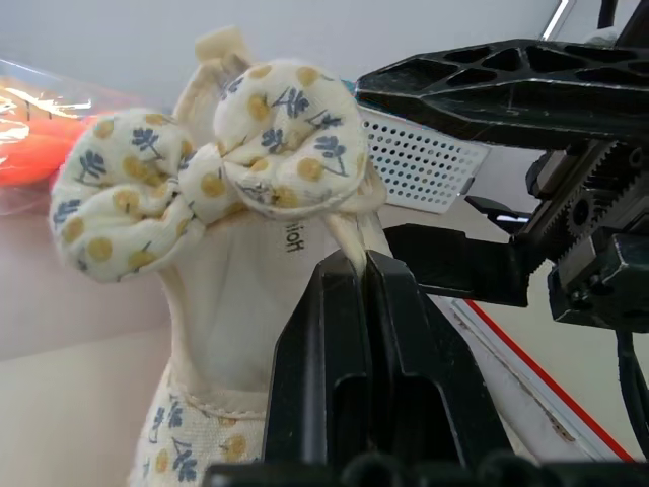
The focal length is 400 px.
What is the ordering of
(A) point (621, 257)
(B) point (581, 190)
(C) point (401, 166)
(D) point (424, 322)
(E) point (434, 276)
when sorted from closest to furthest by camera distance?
(D) point (424, 322)
(A) point (621, 257)
(B) point (581, 190)
(E) point (434, 276)
(C) point (401, 166)

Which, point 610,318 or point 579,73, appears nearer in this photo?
point 579,73

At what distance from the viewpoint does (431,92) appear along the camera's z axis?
82 millimetres

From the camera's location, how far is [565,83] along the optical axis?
8.2 centimetres

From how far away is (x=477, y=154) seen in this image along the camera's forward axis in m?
0.556

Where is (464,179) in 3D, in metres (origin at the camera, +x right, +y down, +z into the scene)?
(0.202, -0.095, 0.571)

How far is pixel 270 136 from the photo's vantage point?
7.7cm

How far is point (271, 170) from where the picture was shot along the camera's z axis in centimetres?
7.5

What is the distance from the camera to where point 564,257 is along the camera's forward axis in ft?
0.385

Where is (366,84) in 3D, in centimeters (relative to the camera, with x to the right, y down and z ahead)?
(0.9, -3.3, 8.2)

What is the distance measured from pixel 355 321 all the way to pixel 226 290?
0.171 ft

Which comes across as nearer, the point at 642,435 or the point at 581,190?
the point at 581,190

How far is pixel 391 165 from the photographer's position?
51.8 centimetres

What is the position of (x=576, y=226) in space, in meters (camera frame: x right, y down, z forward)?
(0.076, -0.006, 0.119)

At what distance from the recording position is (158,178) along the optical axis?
80 millimetres

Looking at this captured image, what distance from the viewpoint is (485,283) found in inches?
5.95

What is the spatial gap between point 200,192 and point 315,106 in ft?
0.093

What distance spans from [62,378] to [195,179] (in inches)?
7.95

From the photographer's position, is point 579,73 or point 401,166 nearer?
point 579,73

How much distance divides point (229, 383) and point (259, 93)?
0.071 meters

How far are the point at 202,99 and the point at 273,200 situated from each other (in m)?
0.048

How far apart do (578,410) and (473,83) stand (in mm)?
326

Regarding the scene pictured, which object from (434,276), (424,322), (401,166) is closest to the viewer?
(424,322)
